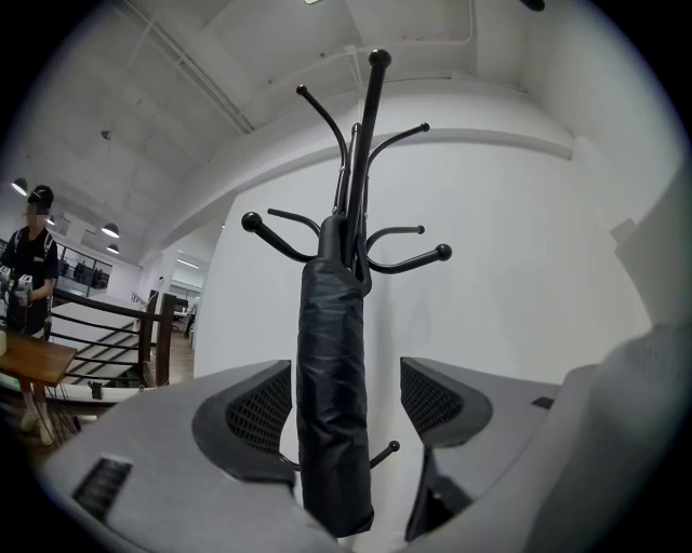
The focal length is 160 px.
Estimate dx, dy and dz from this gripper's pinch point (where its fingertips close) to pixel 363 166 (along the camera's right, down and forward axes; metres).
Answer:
(0.011, -0.180, 0.057)

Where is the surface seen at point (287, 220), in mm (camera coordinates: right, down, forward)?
(-297, -274, 760)

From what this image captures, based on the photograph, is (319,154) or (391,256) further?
(319,154)

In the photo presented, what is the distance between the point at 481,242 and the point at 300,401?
0.613m

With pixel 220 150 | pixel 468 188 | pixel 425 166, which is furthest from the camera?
pixel 220 150

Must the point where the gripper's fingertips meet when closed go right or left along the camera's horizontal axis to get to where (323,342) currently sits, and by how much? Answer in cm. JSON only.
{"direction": "left", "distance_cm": 2.6}

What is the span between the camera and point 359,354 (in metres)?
0.129

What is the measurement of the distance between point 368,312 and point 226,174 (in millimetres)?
1991

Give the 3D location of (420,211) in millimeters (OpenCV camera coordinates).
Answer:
(265, -237, 543)

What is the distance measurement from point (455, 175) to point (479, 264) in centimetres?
39.4

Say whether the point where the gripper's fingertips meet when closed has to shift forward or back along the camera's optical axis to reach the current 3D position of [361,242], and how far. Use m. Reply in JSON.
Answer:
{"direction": "forward", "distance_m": 0.102}

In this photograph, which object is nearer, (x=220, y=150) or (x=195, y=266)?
(x=220, y=150)

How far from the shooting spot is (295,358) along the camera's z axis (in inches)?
20.80

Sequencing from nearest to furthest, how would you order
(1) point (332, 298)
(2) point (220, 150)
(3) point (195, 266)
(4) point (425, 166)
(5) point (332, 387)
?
1. (5) point (332, 387)
2. (1) point (332, 298)
3. (4) point (425, 166)
4. (2) point (220, 150)
5. (3) point (195, 266)

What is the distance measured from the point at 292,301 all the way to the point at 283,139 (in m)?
1.405

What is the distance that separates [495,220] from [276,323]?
89.6 cm

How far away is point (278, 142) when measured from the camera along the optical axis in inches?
44.42

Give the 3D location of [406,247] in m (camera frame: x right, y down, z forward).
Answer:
(0.196, -0.094, 0.520)

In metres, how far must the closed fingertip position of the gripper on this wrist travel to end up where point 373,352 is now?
0.395

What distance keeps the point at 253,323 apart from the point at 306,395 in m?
0.666

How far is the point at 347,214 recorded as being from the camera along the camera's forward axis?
207 mm

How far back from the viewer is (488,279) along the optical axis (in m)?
0.402

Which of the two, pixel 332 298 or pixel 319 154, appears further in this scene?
pixel 319 154

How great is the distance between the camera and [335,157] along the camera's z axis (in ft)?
2.649

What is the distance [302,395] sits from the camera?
10.8 centimetres

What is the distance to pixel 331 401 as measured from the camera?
0.334ft

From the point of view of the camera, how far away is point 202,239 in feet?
9.552
